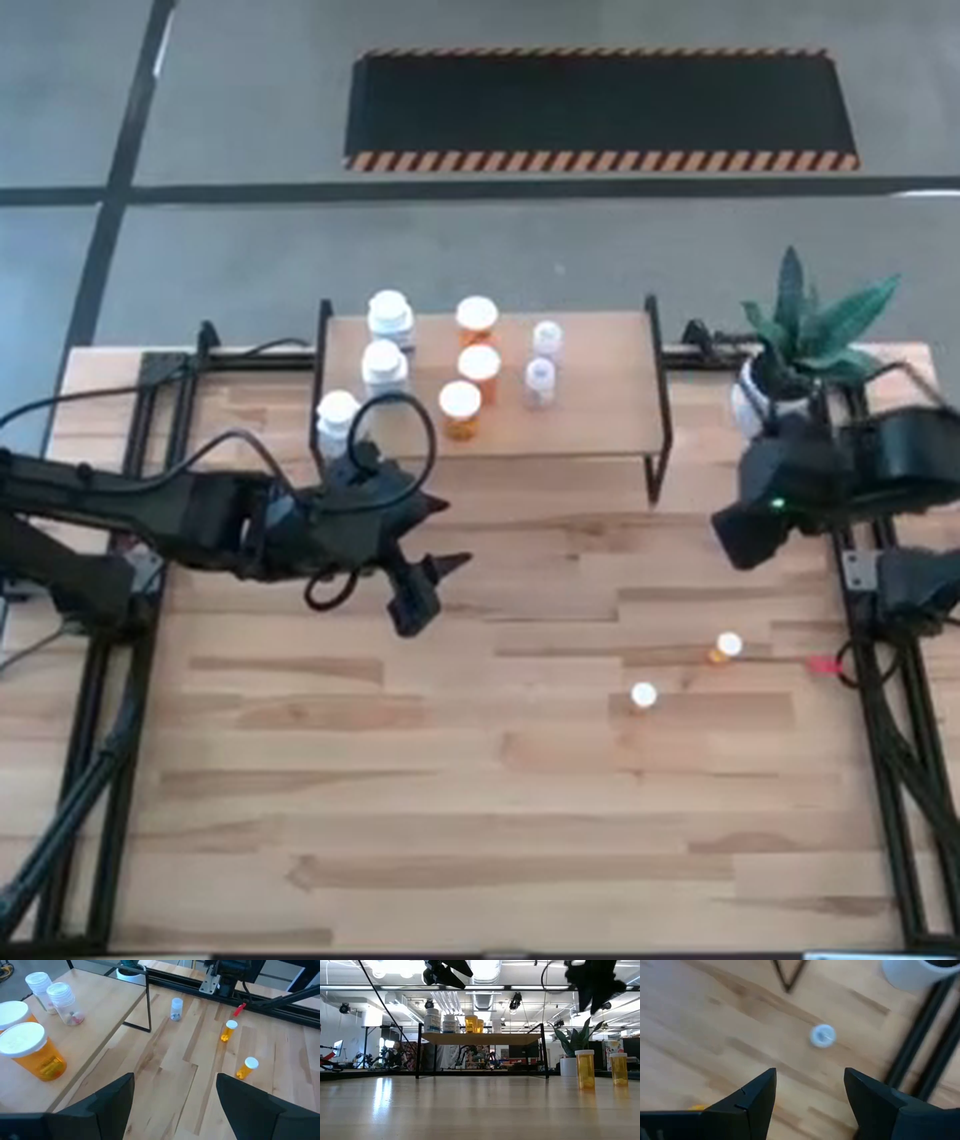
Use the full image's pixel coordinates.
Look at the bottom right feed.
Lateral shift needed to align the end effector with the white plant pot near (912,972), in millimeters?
159 mm right
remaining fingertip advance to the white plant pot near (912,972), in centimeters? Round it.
Approximately 17 cm
